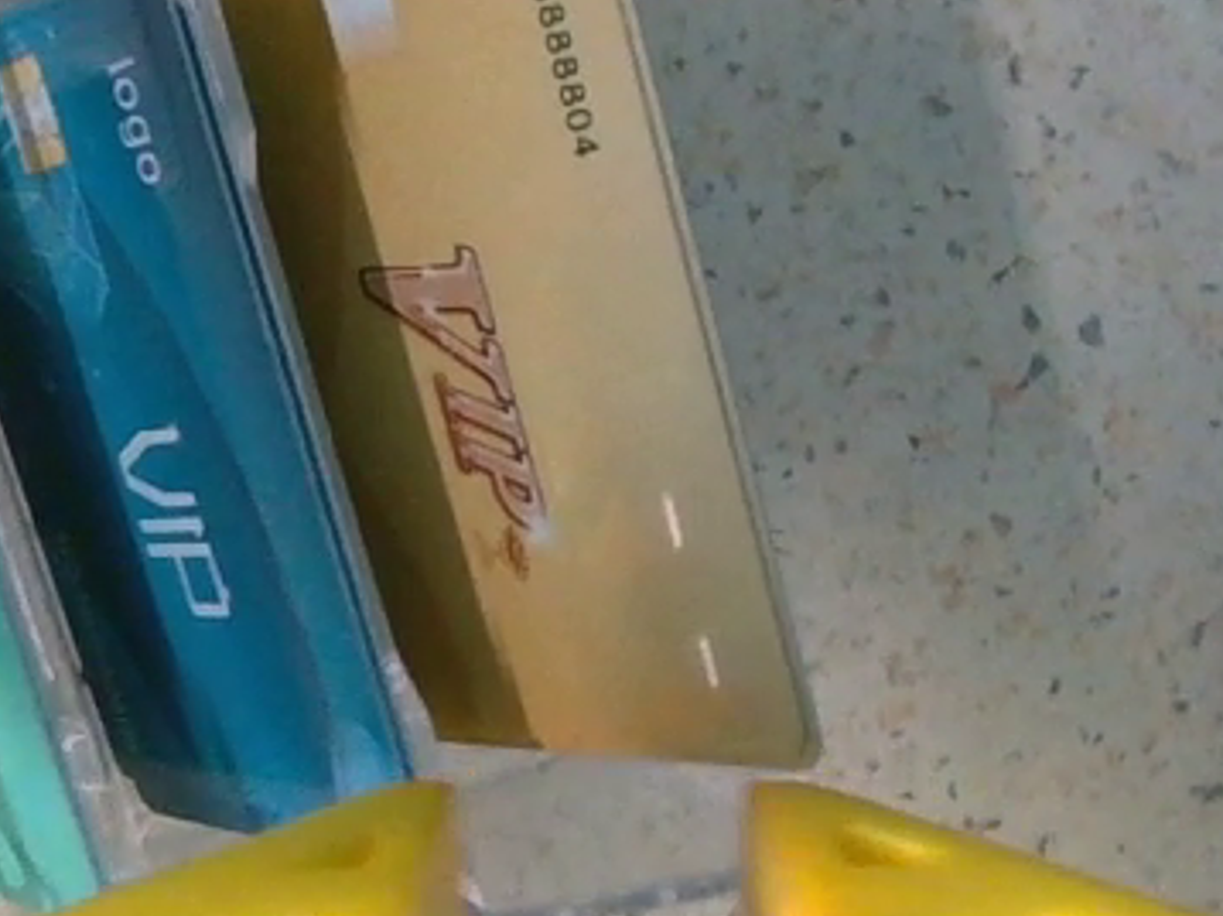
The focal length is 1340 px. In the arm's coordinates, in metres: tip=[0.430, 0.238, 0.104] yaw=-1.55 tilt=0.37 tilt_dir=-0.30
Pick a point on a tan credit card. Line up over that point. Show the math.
Tan credit card: at (476, 210)
Spot straight below the gripper: (555, 671)
Error right in the image: about -0.007 m
Error up in the image: about 0.044 m
Image right, in the arm's axes = (cos(yaw), sin(yaw)) = (cos(-1.55), sin(-1.55)) = (0.021, -1.000)
Image up, in the arm's axes = (-sin(yaw), cos(yaw)) = (1.000, 0.021)
Move = error right * image right + error up * image up = -0.007 * (0.021, -1.000) + 0.044 * (1.000, 0.021) = (0.044, 0.008) m
Target = tip + move = (0.430, 0.238) + (0.044, 0.008) = (0.474, 0.246) m
Length of the move = sqrt(0.044^2 + 0.008^2) = 0.045 m
Lined up before moving (within 0.02 m)? 0.045 >= 0.02, so no
